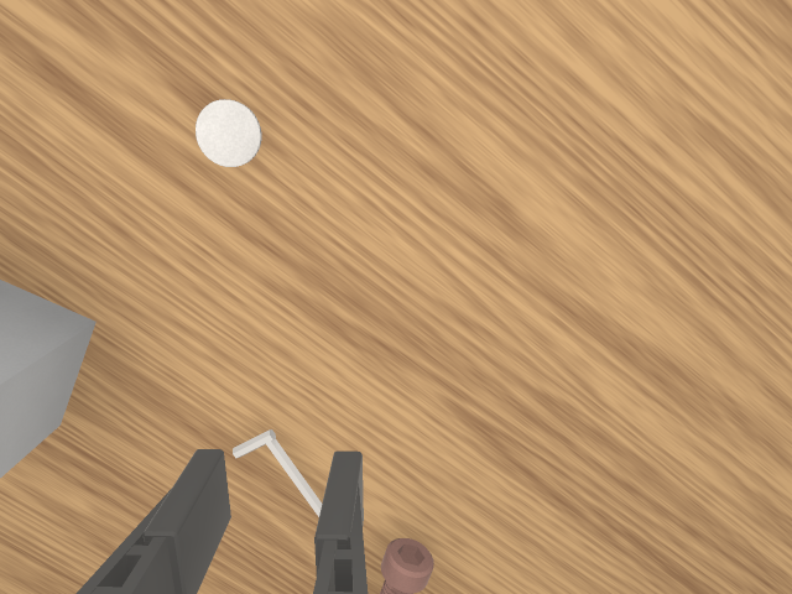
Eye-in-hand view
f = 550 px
<question>Lateral offset, tool tip to the coin?
1. 2.8 cm to the left
2. 2.8 cm to the right</question>
<answer>1</answer>
<question>Camera view: point column 761, row 60 left or right of the gripper?
1. right
2. left</question>
<answer>1</answer>
<question>What's the left-right and up-down distance between where the gripper is pointing and point column 467, row 500?
1. 5.0 cm to the left; 6.1 cm down
2. 5.0 cm to the right; 6.1 cm up
3. 5.0 cm to the right; 6.1 cm down
4. 5.0 cm to the left; 6.1 cm up</question>
<answer>3</answer>
<question>Left or right of the claw is point column 788, row 213?
1. right
2. left</question>
<answer>1</answer>
<question>Along the gripper's pointing direction, how far is the fingertip plane from the coin?
1. 17.5 cm
2. 11.2 cm
3. 7.1 cm</question>
<answer>3</answer>
